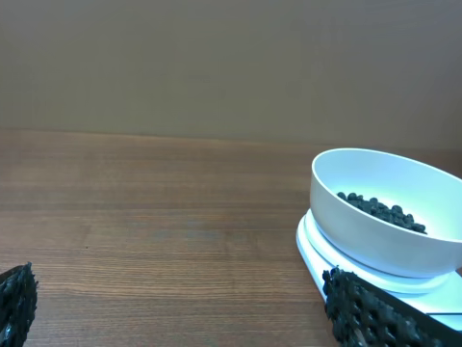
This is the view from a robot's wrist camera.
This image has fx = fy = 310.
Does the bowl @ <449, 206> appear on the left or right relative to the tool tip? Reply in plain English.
Relative to the gripper, the bowl @ <449, 206> is on the right.

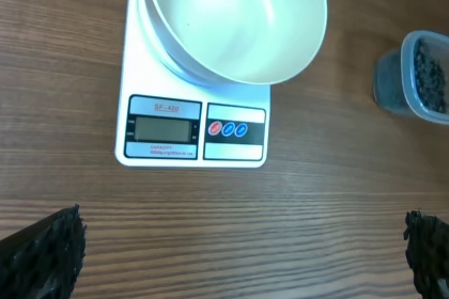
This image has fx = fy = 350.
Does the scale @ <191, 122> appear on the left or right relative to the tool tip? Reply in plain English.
Relative to the gripper, the scale @ <191, 122> is on the left.

